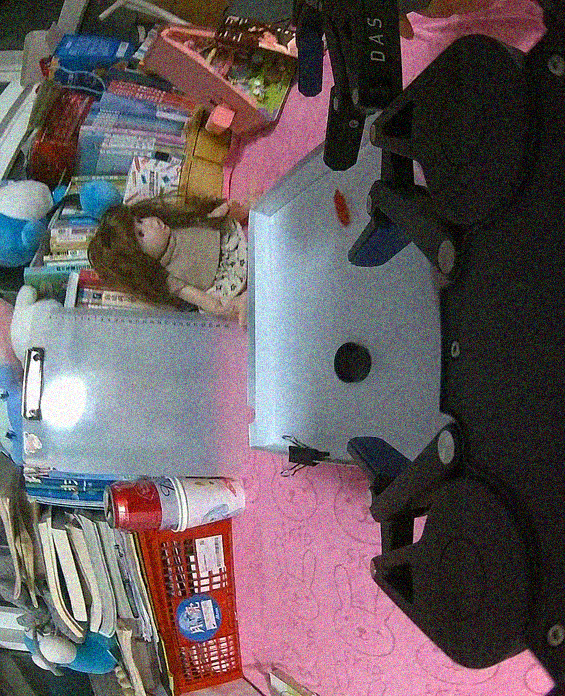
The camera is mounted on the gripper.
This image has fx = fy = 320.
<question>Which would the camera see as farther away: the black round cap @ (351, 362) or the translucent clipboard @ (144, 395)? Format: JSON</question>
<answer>{"estimate": "translucent clipboard"}</answer>
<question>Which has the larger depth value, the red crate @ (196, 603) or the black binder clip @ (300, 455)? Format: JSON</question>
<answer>{"estimate": "red crate"}</answer>
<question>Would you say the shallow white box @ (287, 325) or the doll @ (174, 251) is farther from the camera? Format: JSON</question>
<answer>{"estimate": "doll"}</answer>
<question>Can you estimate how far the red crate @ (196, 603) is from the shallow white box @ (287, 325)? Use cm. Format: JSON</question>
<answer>{"estimate_cm": 44.8}</answer>
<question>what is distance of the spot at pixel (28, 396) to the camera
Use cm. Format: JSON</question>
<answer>{"estimate_cm": 34.1}</answer>
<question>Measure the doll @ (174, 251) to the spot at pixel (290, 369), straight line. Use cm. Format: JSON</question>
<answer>{"estimate_cm": 23.7}</answer>
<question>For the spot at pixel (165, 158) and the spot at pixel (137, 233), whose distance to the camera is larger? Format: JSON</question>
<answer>{"estimate": "spot at pixel (165, 158)"}</answer>
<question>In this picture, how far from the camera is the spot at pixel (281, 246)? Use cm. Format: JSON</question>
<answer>{"estimate_cm": 38.2}</answer>
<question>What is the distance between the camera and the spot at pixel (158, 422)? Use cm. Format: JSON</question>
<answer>{"estimate_cm": 40.4}</answer>
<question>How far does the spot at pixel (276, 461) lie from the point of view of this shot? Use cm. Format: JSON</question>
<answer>{"estimate_cm": 35.9}</answer>
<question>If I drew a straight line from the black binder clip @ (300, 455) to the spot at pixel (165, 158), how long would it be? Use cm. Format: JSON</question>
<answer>{"estimate_cm": 56.9}</answer>
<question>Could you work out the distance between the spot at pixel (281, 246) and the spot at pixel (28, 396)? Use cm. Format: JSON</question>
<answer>{"estimate_cm": 38.8}</answer>
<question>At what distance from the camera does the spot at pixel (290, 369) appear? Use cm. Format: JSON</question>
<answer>{"estimate_cm": 34.5}</answer>
